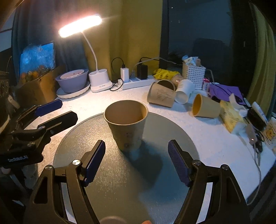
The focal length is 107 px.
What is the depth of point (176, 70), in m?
0.541
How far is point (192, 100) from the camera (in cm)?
37.2
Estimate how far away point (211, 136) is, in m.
0.224
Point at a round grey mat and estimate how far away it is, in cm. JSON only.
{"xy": [112, 181], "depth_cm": 15.1}
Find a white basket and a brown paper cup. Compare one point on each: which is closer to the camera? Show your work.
White basket: at (194, 73), depth ~ 41.5 cm
Brown paper cup: at (127, 125), depth ~ 14.8 cm
Compare the depths: 14.8 < 41.5
Closer: brown paper cup
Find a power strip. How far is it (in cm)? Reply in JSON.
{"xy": [138, 82], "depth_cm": 46.2}
